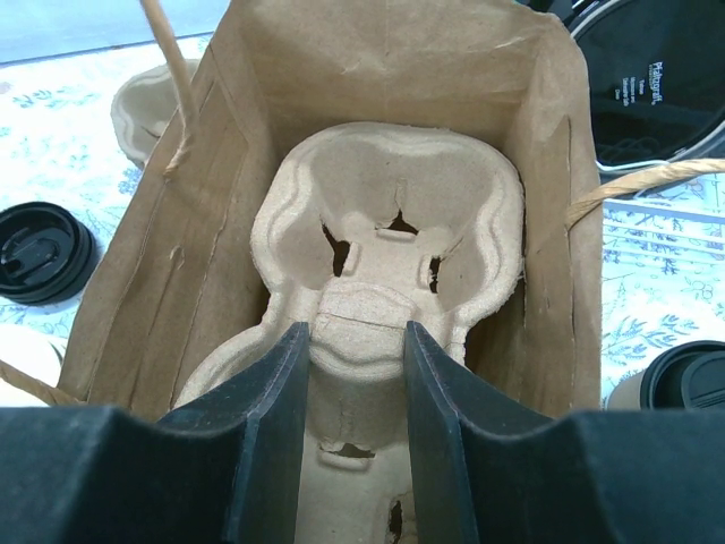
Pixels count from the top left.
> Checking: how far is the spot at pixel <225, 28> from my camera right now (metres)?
~0.160 metres.
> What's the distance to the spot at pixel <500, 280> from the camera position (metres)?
~0.158 metres.
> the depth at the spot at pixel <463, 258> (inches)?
~7.1 inches.
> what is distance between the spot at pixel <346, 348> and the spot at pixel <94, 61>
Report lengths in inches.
~22.2 inches.
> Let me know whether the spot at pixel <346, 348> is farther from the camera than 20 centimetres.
No.
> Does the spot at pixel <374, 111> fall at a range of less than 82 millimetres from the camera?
No.
